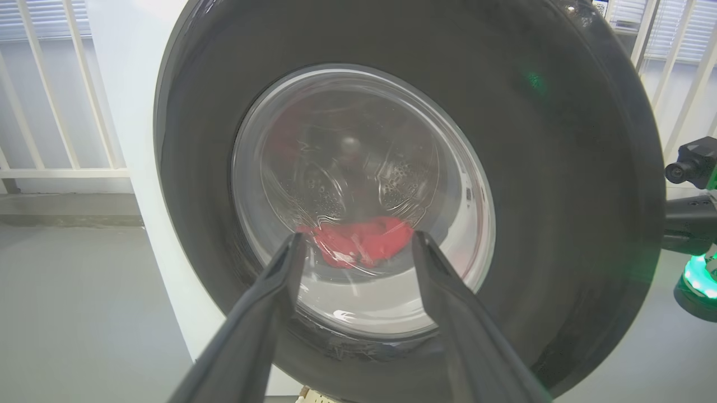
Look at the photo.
the spot at column 652, row 40 or the spot at column 116, row 339 in front:
The spot at column 116, row 339.
nearer item, the spot at column 76, row 323 vs the spot at column 185, row 301:
The spot at column 185, row 301.
viewer distance to the spot at column 211, row 318:
0.466 metres.
farthest of the spot at column 197, row 149 and the spot at column 115, row 360:
The spot at column 115, row 360.
line length the spot at column 115, row 360 to the spot at column 652, row 40:
2.398 metres.
distance between the spot at column 116, row 339 and the spot at column 197, row 149:
0.692 metres.
